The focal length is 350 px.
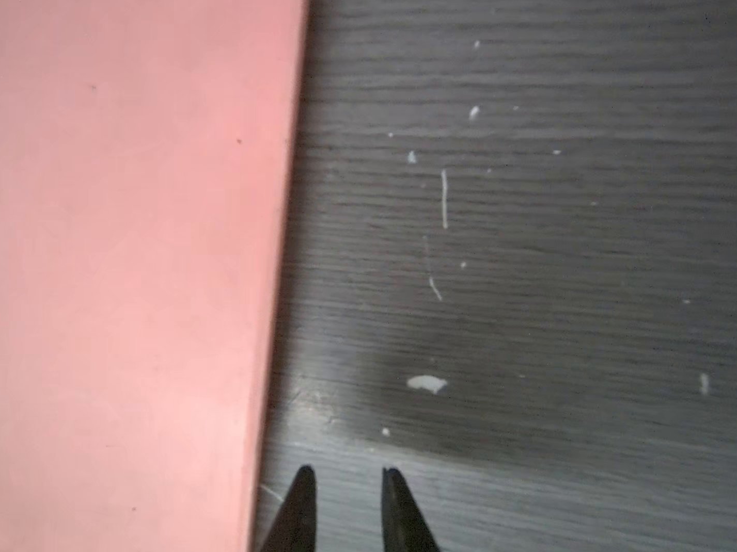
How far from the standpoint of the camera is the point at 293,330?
4.64 inches

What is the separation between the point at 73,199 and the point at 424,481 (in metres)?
0.155

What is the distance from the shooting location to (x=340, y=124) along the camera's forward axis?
0.107 meters

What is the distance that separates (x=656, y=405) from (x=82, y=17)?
21.4 cm

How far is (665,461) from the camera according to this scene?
10.9 cm

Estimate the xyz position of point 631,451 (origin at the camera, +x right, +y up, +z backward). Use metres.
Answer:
(0.082, -0.051, -0.110)

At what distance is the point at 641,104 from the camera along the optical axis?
0.099 m

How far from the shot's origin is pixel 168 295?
0.120 meters

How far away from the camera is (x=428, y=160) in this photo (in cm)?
10.6

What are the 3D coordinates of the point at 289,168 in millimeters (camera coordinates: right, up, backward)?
(-26, 32, -110)

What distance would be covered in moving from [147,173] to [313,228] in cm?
5.9

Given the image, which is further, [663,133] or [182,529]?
[182,529]

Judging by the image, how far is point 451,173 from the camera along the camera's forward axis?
0.348 feet

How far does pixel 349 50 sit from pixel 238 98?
37mm

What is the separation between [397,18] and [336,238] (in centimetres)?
6.2

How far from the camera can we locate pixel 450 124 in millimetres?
104

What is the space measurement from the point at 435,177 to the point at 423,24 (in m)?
0.040

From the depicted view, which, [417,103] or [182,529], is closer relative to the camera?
[417,103]

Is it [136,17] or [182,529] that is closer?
[136,17]

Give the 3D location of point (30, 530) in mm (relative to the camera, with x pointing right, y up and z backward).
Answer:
(-148, -105, -142)

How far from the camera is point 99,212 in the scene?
119 millimetres
